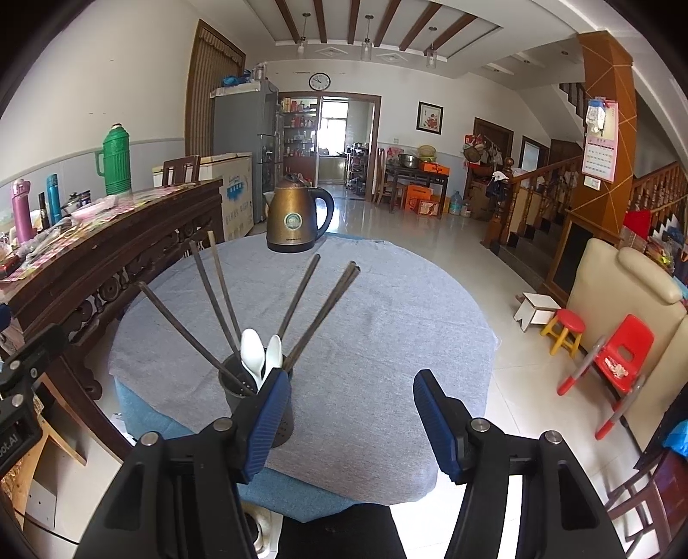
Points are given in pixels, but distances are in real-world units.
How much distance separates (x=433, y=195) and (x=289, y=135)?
2.73 m

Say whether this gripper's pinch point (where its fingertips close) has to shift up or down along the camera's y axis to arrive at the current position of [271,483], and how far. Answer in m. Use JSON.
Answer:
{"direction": "down", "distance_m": 0.166}

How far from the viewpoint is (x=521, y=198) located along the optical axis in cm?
254.0

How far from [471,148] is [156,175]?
4.94 metres

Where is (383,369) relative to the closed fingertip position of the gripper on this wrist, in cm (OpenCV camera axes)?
(5.5, 6.9, 28.0)

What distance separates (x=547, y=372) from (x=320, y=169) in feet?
15.66

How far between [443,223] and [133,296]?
3982 mm

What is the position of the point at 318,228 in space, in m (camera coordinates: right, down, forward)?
(-0.098, -0.245, 0.835)

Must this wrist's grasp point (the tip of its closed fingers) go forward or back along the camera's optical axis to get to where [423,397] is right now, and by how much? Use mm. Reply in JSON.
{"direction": "back", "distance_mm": 30}

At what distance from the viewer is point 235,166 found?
75.55 inches

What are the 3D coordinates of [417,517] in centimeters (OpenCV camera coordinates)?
(22.3, 69.8, 62.6)

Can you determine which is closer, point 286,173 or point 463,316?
point 463,316

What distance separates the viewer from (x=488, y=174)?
4245 mm

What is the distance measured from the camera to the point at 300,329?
1.569 ft

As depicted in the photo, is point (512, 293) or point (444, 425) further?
point (512, 293)

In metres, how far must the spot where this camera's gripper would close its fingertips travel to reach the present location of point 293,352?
0.14

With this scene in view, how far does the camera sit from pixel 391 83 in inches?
132.47

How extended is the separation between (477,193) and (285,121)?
3.75 m

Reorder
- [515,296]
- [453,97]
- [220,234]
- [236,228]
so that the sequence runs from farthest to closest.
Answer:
[453,97], [236,228], [515,296], [220,234]

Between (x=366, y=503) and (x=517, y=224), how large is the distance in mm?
3490

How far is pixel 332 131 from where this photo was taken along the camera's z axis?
409.8 cm

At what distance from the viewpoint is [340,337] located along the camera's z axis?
0.47 m

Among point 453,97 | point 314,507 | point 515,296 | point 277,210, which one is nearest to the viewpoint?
point 314,507

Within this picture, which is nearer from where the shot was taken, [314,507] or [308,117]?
[314,507]

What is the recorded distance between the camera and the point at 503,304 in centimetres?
184.4

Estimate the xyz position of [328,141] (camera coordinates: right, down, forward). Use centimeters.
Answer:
(-36.6, -298.6, 421.1)

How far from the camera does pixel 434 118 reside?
3730mm
